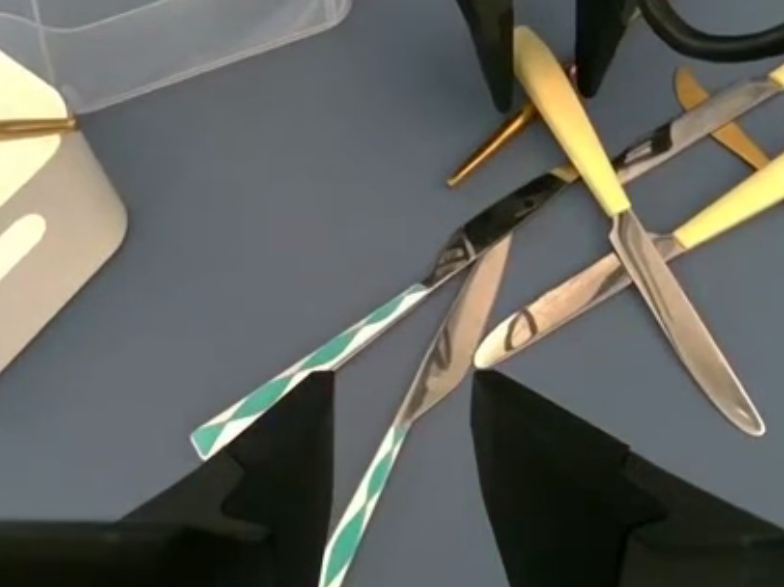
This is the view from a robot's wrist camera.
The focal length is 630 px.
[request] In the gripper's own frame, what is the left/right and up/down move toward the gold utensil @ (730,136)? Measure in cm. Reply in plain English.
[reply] The in-plane displacement from the gripper axis to the gold utensil @ (730,136) amounts to 18 cm right and 2 cm up.
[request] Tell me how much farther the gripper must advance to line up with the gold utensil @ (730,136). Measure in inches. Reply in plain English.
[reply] To be level with the gold utensil @ (730,136), the gripper must still advance 8 in.
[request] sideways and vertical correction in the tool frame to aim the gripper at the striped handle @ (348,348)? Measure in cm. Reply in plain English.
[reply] To center the striped handle @ (348,348) on the tool axis, the gripper moves 1 cm left and 6 cm down.
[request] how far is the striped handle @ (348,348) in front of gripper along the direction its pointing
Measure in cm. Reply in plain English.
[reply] Measured along the approach axis, the fingertips are short of the striped handle @ (348,348) by 15 cm.
